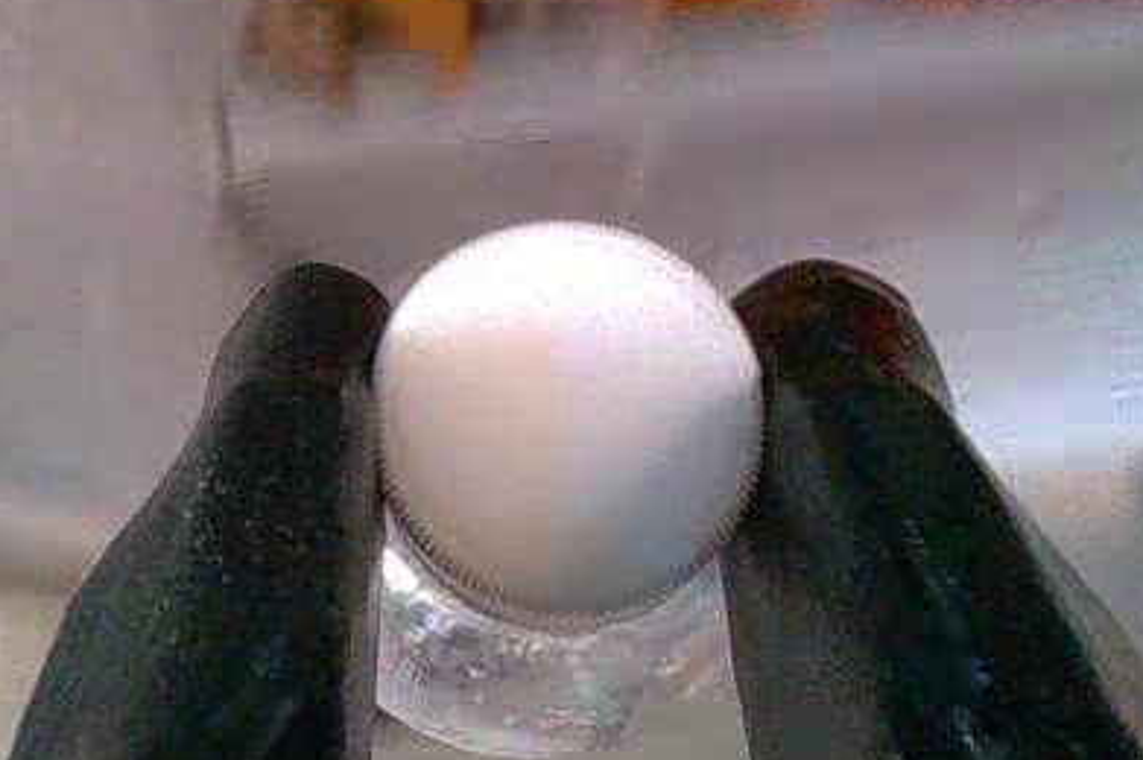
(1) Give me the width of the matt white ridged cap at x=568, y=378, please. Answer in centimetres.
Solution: A gripper closing on the matt white ridged cap at x=568, y=378 needs an opening of about 2.7 centimetres.
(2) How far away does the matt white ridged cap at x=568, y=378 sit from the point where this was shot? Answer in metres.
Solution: From the viewpoint of this photo, the matt white ridged cap at x=568, y=378 is 0.085 metres away.
